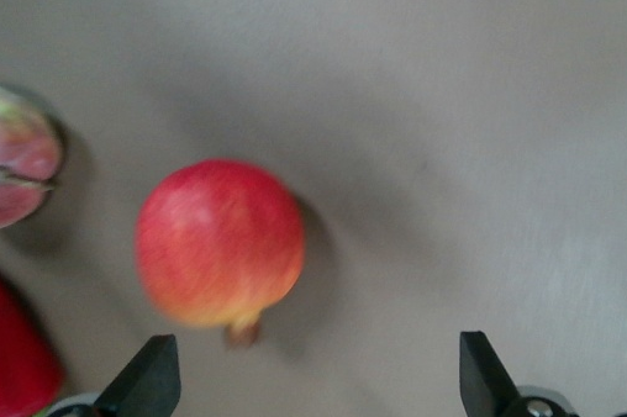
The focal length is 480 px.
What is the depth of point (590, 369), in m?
0.233
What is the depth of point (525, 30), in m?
0.241
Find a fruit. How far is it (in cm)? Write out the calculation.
Position in the image: (220, 241)
Endpoints: (180, 322), (258, 166)
Apparent size = √((258 − 180)² + (322 − 166)²) = 174 px
Actual size ≈ 7.7 cm
Distance from the camera = focal length × actual size ÷ apparent size = 480 × 7.7 ÷ 174 = 21.2 cm
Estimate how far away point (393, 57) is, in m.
0.252
